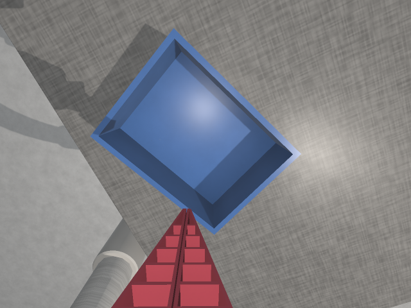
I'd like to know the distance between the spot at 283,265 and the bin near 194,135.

32.4 centimetres

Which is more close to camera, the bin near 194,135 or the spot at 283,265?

The bin near 194,135

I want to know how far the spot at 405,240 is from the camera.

40.6 centimetres

